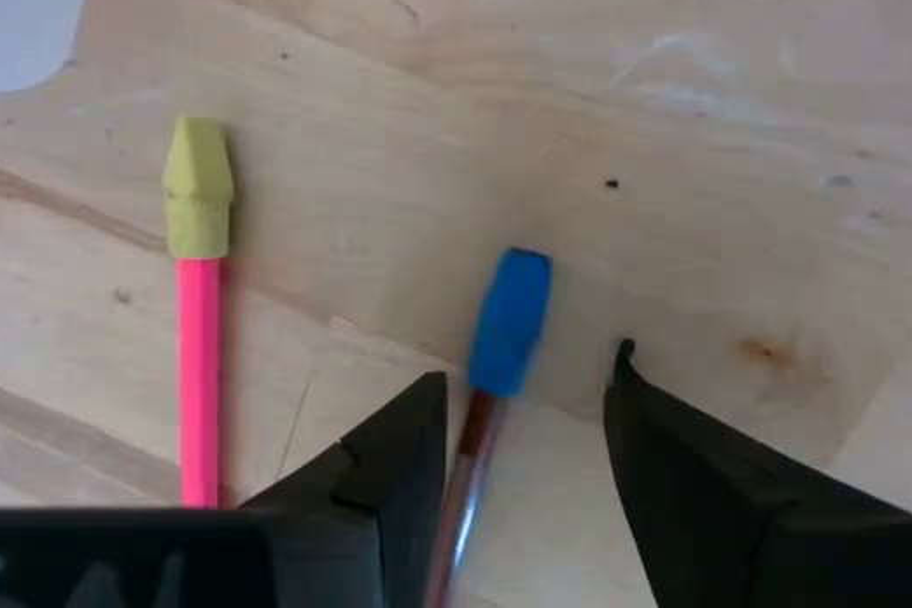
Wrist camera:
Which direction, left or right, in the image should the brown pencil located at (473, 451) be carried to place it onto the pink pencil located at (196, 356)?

Left.

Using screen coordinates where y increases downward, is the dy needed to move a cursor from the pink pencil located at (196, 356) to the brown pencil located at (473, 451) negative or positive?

Positive.

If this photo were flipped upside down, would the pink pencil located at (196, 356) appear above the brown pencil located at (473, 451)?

No.

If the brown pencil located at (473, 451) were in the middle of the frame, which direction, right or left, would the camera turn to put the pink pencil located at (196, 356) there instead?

Left.

